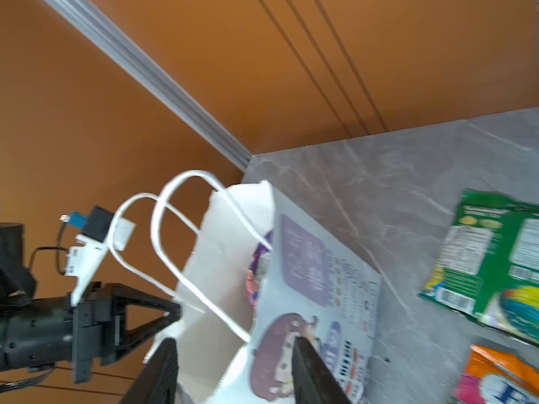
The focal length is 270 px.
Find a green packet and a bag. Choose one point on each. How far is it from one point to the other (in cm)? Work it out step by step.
Green packet: pixel (522, 255), depth ≈ 29.8 cm
Bag: pixel (319, 288), depth ≈ 27.6 cm
Offset in the image plane ≈ 23.7 cm
Depth offset = 29.8 - 27.6 = 2.2 cm
Total distance = √(offset in the image plane² + depth offset²) = √(23.7² + 2.2²) = 23.8 cm
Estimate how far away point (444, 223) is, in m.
0.388
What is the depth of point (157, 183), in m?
0.679
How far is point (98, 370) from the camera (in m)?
0.598
